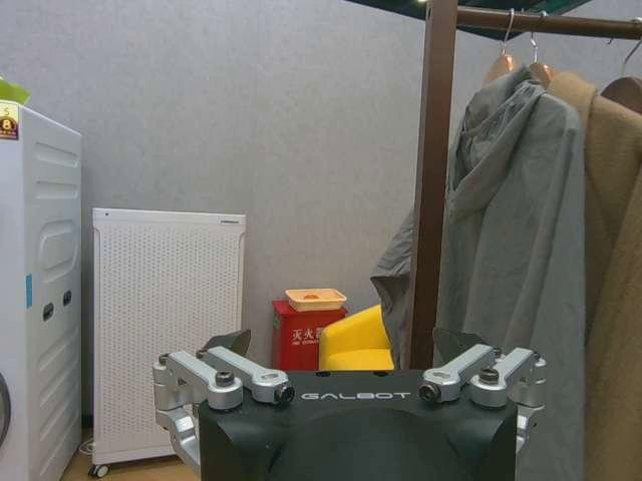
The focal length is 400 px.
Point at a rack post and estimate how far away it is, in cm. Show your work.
Position in the image: (422, 325)
Endpoints: (416, 183), (444, 185)
Size in the image = sqrt((444 - 416)^2 + (185 - 183)^2) = 28 px
Actual size: about 4.9 cm
Depth = focal length * actual size / size in the image = 400 * 4.9 / 28 = 70.0 cm
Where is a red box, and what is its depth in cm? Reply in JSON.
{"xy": [295, 330], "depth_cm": 184.9}
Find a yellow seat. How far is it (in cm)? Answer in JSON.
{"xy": [355, 343], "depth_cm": 187.1}
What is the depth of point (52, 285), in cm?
136.0
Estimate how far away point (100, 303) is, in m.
1.412
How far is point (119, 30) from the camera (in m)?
1.710
